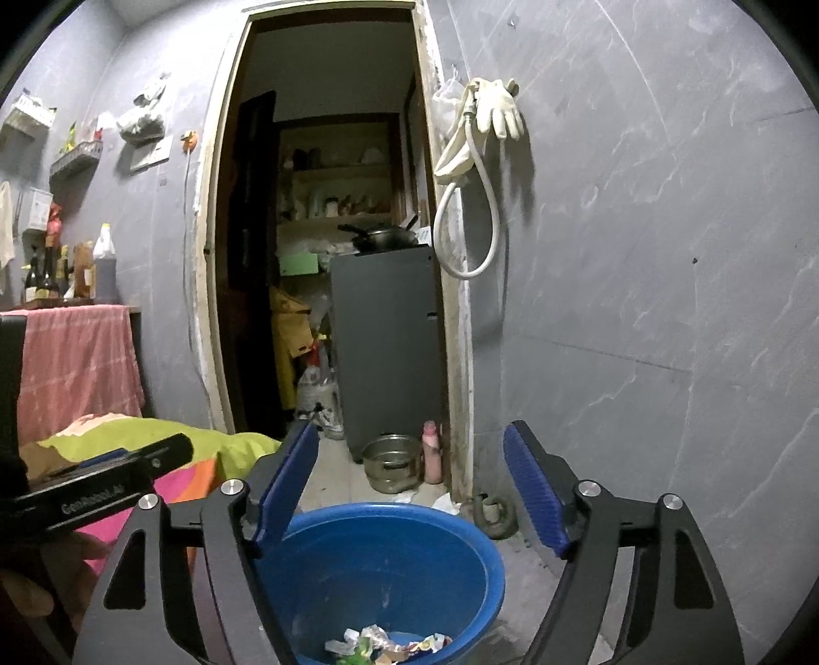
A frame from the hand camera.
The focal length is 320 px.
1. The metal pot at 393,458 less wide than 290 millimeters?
Yes.
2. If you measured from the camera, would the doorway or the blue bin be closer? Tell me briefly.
Looks like the blue bin.
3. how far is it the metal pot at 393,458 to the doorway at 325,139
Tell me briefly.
That's roughly 2108 millimeters.
